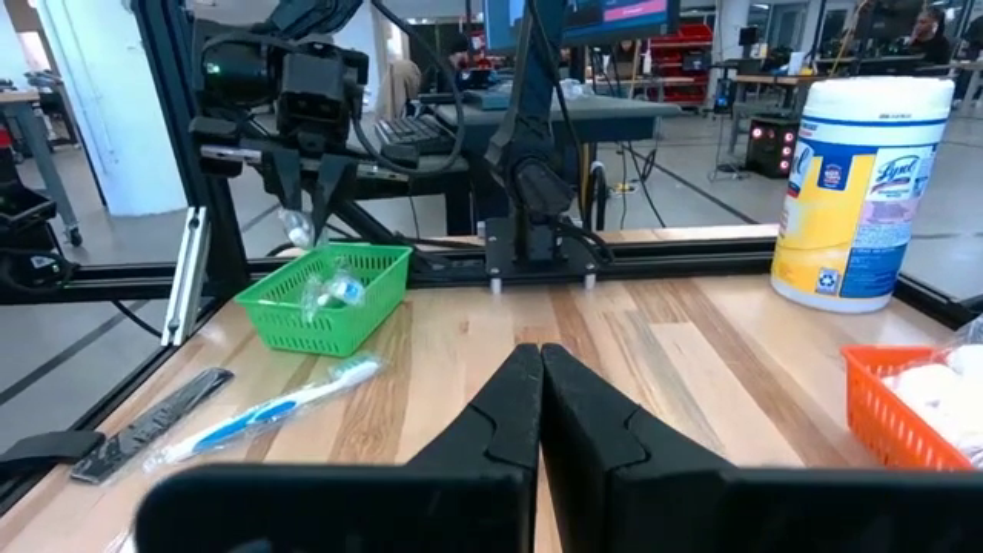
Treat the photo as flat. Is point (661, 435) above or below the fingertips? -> below
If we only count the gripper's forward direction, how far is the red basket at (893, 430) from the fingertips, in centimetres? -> 14.6 centimetres
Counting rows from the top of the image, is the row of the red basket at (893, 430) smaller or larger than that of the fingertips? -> larger
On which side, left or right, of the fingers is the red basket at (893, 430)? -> right
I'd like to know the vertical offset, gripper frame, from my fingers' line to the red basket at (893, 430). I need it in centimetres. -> 13.1 centimetres down
